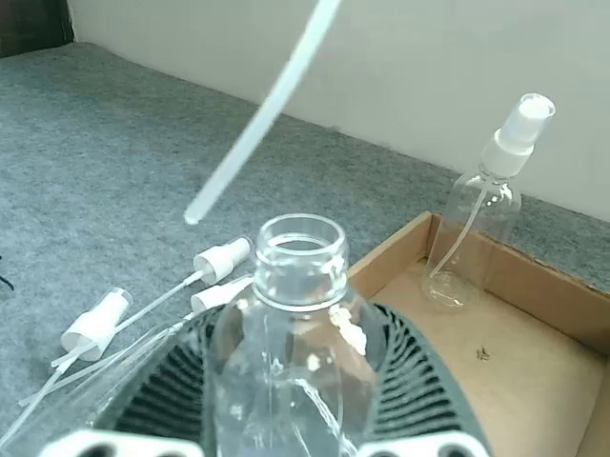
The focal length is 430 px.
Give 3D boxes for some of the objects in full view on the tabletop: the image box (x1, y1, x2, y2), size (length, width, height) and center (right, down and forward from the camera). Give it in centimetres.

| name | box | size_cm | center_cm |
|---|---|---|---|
| white spray nozzle | [61, 288, 132, 361] | [4.3, 2.1, 2.0] | [-11.5, 5.5, 25.0] |
| white spray nozzle | [193, 237, 252, 285] | [4.2, 2.1, 1.9] | [-5.4, 2.3, 30.1] |

